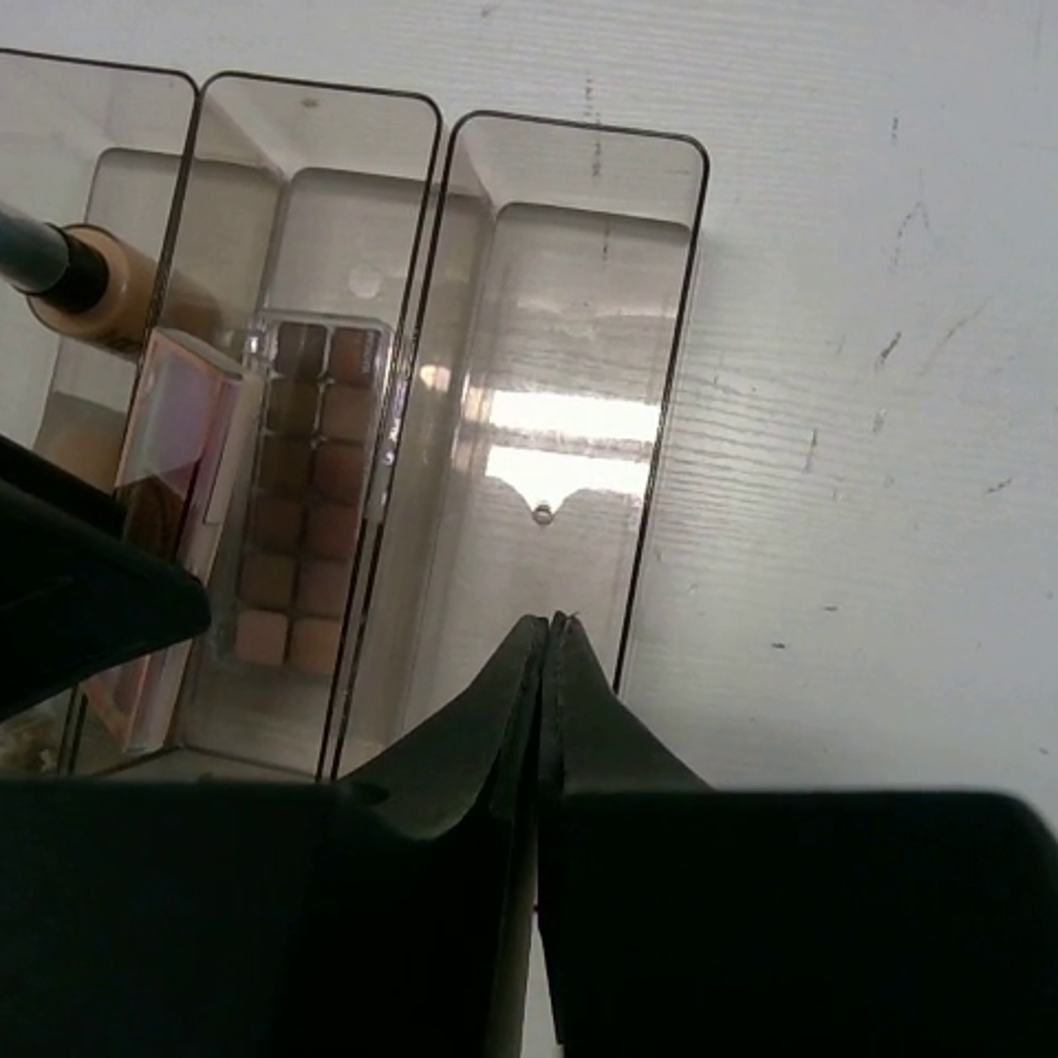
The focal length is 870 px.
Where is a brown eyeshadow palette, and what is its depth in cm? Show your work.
Position in the image: (325, 362)
Edge pixels: (287, 667), (328, 317)
Size in the image = √((328 − 287)² + (667 − 317)²) = 352 px
True size ≈ 12.9 cm
Depth = focal length × true size ÷ size in the image = 870 × 12.9 ÷ 352 = 31.9 cm
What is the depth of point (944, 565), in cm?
29.6
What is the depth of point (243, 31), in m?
0.327
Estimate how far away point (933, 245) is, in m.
0.301
